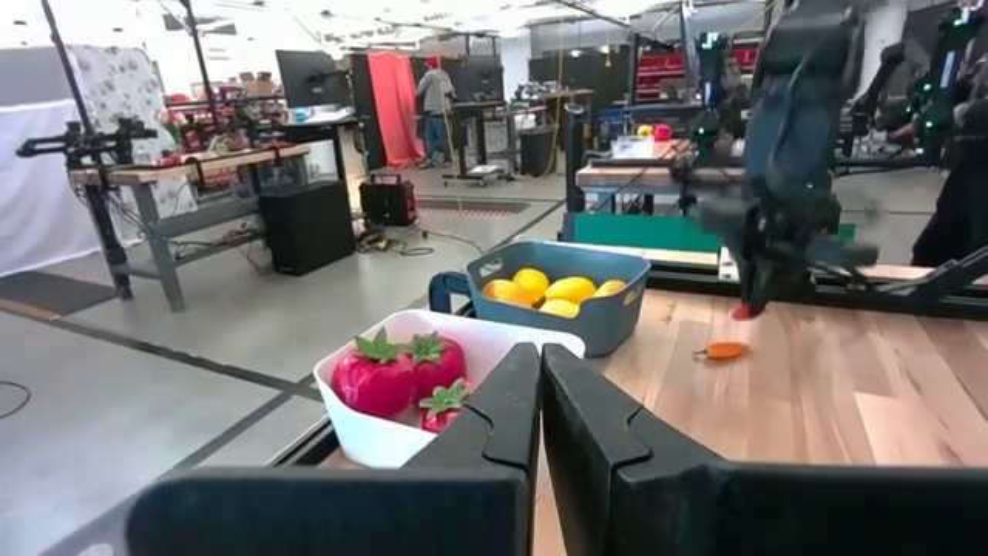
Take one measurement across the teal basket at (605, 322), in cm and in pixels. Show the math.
Actual span ~ 20.8 cm
Opposite edges: (468, 282), (639, 310)
Apparent span = sqrt((639 - 468)**2 + (310 - 282)**2) = 173 px
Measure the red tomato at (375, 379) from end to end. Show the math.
Actual span ~ 6.4 cm
Opposite edges: (349, 353), (405, 408)
Apparent span = sqrt((405 - 349)**2 + (408 - 353)**2) = 78 px
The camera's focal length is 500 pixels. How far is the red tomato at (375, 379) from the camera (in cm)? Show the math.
Depth = focal length * actual span / apparent span = 500 * 6.4 / 78 = 41.0 cm
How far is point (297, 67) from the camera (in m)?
3.991
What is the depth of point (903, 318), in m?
0.582
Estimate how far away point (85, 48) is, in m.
3.782
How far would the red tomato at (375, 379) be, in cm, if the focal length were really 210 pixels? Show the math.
Depth = focal length * actual span / apparent span = 210 * 6.4 / 78 = 17.2 cm
